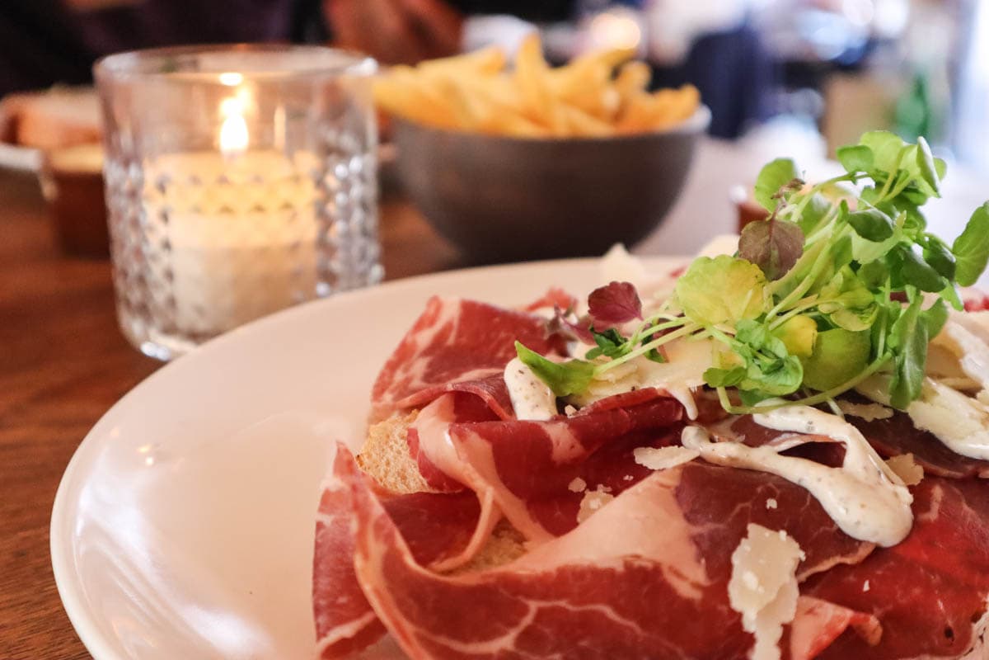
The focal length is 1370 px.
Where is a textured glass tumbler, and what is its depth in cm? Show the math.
Pixel: (236, 185)
Opposite edges: (142, 348), (313, 49)
Apparent size = √((313 − 142)² + (348 − 49)²) = 344 px
Physical size ≈ 11.8 cm
Distance from the camera = focal length × physical size / apparent size = 1370 × 11.8 / 344 = 47.0 cm
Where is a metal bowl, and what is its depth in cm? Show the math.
Pixel: (544, 186)
Opposite edges: (405, 189), (683, 180)
Apparent size = √((683 − 405)² + (189 − 180)²) = 278 px
Physical size ≈ 10.5 cm
Distance from the camera = focal length × physical size / apparent size = 1370 × 10.5 / 278 = 51.7 cm
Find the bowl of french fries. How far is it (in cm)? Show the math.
Pixel: (540, 148)
Opposite edges: (395, 139), (691, 157)
Apparent size = √((691 − 395)² + (157 − 139)²) = 297 px
Physical size ≈ 11.2 cm
Distance from the camera = focal length × physical size / apparent size = 1370 × 11.2 / 297 = 51.7 cm
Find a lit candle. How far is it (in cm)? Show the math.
Pixel: (232, 226)
Opposite edges: (232, 73), (234, 327)
Apparent size = √((234 − 232)² + (327 − 73)²) = 254 px
Physical size ≈ 8.6 cm
Distance from the camera = focal length × physical size / apparent size = 1370 × 8.6 / 254 = 46.4 cm
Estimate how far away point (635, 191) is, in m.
0.514
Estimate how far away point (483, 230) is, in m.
0.526
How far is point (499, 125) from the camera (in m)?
0.513
